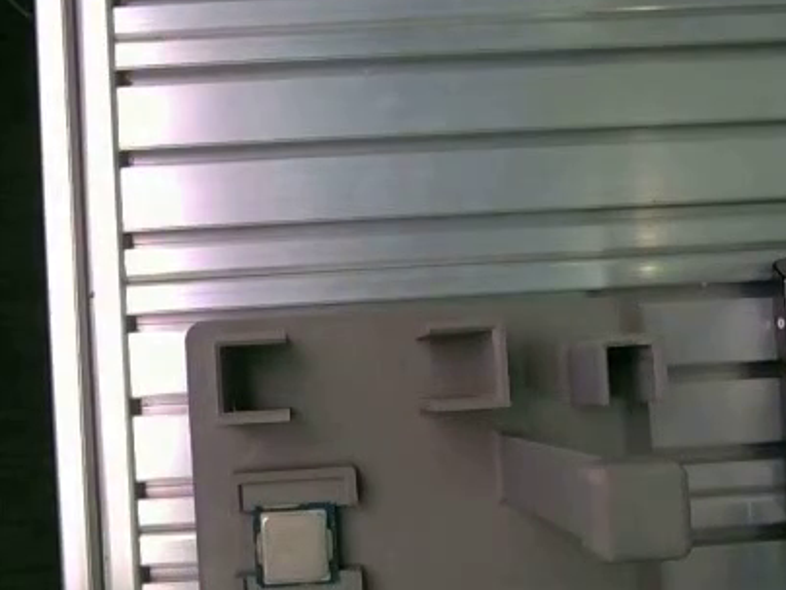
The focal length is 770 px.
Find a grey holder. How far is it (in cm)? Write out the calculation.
Position in the image: (623, 509)
Opposite edges: (586, 548), (601, 458)
Apparent span = √((601 - 586)² + (548 - 458)²) = 91 px
Actual span ≈ 2.8 cm
Distance = focal length · actual span / apparent span = 770 · 2.8 / 91 = 23.7 cm
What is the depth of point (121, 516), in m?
0.369
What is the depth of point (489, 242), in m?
0.378
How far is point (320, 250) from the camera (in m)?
0.377
